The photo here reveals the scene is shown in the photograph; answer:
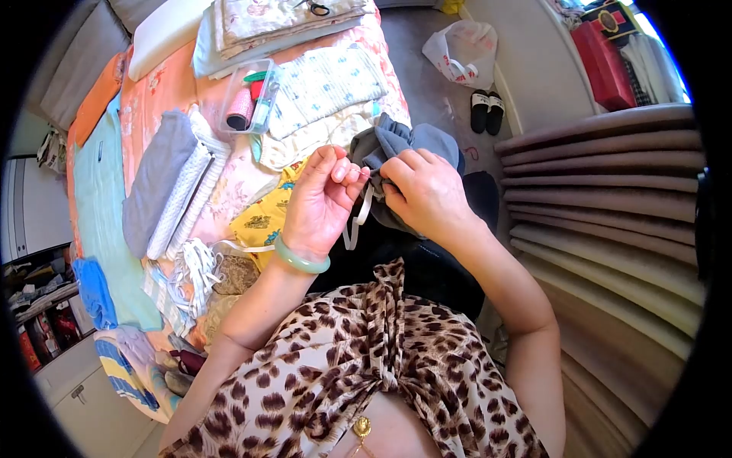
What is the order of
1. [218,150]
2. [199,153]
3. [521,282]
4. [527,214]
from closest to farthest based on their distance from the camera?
[521,282] → [199,153] → [218,150] → [527,214]

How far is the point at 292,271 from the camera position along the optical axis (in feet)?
0.889

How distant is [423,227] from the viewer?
26.7cm

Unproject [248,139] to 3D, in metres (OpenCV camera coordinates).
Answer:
(-0.242, -0.196, 0.457)

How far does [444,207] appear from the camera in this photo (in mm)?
248

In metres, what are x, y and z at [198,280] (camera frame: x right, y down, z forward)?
(-0.361, 0.121, 0.436)

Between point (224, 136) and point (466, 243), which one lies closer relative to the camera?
point (466, 243)

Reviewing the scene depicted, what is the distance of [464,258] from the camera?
26.2 cm

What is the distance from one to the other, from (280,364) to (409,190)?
22.7cm

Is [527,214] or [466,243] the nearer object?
[466,243]

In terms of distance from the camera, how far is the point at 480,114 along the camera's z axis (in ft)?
3.073

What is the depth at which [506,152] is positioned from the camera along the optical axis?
91.9cm

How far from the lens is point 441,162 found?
263 mm

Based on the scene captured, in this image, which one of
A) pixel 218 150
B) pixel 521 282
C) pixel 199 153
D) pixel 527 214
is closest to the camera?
pixel 521 282

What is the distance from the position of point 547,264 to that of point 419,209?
2.749ft

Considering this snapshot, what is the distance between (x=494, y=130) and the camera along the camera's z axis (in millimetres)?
958

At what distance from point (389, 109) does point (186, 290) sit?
0.692 m

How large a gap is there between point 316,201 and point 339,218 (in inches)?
1.61

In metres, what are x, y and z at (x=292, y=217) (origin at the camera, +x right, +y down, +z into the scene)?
(-0.072, -0.011, 0.257)

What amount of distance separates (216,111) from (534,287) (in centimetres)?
71.8

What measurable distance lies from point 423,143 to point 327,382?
43.1cm

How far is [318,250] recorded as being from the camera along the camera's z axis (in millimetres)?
271

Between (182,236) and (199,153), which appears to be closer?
(199,153)
